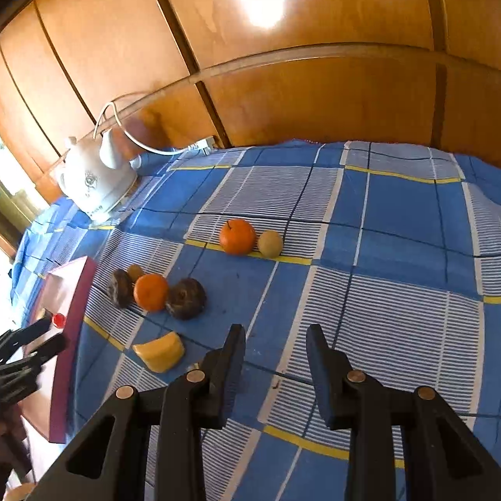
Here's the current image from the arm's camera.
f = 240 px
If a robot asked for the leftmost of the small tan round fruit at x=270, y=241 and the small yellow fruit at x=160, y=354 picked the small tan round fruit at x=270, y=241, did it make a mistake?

yes

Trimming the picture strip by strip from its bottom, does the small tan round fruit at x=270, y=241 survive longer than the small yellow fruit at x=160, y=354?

yes

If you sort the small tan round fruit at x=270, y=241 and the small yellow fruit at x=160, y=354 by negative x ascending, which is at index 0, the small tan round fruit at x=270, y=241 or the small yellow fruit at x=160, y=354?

the small tan round fruit

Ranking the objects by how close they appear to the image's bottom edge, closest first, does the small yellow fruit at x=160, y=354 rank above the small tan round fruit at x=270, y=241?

yes

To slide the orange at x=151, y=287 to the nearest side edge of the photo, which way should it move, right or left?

left

